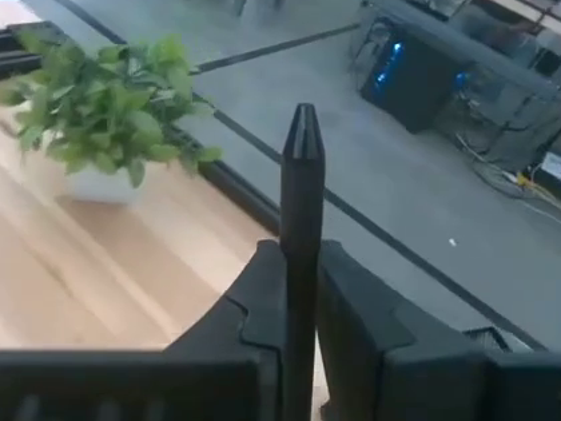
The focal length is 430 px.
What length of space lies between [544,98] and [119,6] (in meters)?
2.63

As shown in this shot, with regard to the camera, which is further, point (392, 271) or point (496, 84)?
point (496, 84)

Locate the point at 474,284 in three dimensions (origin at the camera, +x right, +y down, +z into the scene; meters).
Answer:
(0.831, 0.314, 1.915)

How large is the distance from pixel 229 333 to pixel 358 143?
7.989 feet

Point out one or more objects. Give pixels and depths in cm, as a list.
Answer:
- black pen (299,247): 9.8 cm

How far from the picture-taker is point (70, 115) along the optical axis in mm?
303

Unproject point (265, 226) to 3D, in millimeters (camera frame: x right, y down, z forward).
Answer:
(-17, 16, 454)

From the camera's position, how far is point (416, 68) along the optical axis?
263.4 cm

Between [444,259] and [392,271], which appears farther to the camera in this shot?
[444,259]

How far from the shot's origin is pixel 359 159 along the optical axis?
7.601ft

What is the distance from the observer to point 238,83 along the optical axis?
2.44m

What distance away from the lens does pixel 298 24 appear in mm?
3442

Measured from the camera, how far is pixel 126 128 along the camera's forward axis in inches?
12.24

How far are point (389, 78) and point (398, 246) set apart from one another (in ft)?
4.29

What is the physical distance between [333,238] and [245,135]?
682 mm

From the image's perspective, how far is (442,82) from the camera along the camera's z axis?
2561 millimetres

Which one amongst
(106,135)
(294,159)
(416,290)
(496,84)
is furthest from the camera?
(496,84)

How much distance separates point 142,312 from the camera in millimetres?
339
